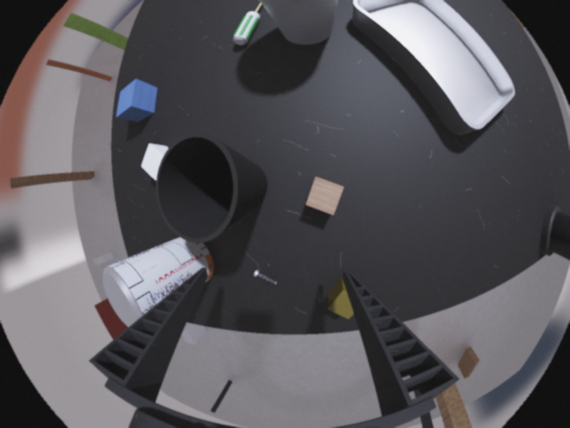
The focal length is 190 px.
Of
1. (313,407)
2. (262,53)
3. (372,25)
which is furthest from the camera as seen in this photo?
(313,407)

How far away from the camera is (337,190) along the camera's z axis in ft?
0.488

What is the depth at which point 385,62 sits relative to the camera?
0.137 meters

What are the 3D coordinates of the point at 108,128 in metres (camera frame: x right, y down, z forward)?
(-2.284, -1.099, 1.497)

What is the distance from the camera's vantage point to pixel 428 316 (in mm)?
1030

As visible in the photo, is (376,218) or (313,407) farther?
(313,407)

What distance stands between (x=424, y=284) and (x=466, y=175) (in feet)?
0.433

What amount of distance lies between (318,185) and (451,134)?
16.4cm

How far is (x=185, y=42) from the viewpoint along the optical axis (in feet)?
0.587

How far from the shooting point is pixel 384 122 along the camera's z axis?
151 mm

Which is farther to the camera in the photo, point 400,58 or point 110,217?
point 110,217

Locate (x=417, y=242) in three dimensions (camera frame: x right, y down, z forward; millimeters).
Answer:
(137, 30, 161)

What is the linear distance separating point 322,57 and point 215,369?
2.711 meters

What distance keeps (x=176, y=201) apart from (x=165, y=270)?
6.6cm

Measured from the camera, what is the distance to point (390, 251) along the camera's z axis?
169 mm

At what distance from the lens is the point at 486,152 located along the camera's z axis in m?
0.122

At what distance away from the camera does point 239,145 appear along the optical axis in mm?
186
